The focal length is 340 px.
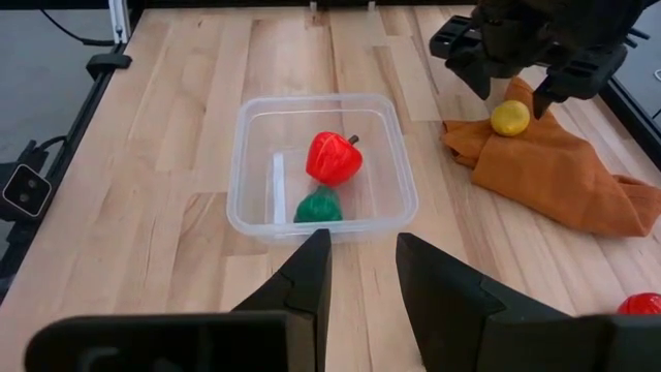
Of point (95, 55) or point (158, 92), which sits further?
point (95, 55)

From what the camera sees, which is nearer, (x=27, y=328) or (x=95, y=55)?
(x=27, y=328)

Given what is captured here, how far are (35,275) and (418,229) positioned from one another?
0.384m

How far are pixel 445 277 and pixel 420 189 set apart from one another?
32.7cm

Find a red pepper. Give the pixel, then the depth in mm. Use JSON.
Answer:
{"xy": [335, 156], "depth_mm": 353}

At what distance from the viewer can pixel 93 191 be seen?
0.377 metres

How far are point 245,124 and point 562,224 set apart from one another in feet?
1.189

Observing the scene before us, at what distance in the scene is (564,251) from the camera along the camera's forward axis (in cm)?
35.0

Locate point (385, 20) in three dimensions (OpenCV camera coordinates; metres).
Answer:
(0.102, -0.305, 0.600)

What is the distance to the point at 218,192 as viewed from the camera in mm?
380

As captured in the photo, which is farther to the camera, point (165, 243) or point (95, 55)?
point (95, 55)

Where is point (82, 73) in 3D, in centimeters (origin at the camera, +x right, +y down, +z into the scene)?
(-37.5, -17.6, 50.4)

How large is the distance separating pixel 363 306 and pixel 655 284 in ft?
0.972

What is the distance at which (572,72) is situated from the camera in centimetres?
30.1

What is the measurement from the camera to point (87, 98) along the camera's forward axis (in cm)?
46.2

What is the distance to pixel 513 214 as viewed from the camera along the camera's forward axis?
1.230ft

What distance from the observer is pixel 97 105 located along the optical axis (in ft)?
1.501

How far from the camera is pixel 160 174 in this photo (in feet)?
1.291
